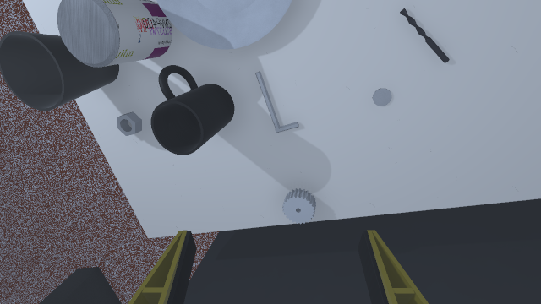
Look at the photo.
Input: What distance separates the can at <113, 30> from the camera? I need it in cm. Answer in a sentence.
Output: The camera is separated from the can at <113, 30> by 29 centimeters.
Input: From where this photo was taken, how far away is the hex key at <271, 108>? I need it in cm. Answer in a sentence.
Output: The estimated depth of the hex key at <271, 108> from the camera is 39 centimeters.
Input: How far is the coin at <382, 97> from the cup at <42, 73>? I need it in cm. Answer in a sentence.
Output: From the coin at <382, 97> to the cup at <42, 73> it is 45 centimeters.
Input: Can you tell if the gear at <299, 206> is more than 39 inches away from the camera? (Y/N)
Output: N
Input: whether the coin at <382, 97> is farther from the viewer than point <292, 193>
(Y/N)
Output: N
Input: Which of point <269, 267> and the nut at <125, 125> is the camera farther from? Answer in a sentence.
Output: Comparing how far point <269, 267> and the nut at <125, 125> are from the camera, the farther is point <269, 267>.
